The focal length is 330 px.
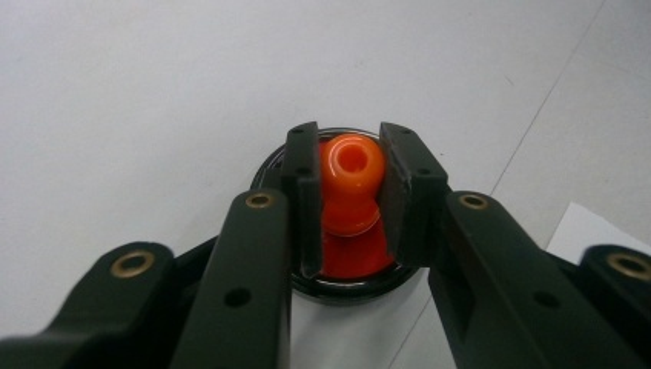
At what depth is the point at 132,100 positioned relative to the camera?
15.9cm

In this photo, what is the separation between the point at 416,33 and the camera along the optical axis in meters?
0.187

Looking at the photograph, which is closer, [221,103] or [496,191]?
[496,191]

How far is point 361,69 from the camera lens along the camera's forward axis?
0.563ft

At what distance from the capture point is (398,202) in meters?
0.084

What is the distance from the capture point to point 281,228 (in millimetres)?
65

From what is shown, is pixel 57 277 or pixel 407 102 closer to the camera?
pixel 57 277

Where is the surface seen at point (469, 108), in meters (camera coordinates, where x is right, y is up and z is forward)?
(0.069, 0.037, 0.159)

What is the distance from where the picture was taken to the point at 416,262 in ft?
0.285

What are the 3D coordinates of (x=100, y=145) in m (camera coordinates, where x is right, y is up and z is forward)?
(-0.099, 0.017, 0.146)

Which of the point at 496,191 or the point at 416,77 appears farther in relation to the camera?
the point at 416,77

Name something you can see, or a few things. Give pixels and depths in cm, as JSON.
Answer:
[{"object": "orange ball-ended fitting", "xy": [350, 169], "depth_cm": 9.9}]

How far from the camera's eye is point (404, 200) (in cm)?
8.0

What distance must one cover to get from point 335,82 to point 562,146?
109 mm

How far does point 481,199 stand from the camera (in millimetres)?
74

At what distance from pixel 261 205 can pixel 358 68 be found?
12.3cm

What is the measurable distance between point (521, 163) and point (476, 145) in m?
0.020

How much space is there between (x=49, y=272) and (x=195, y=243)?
0.167ft
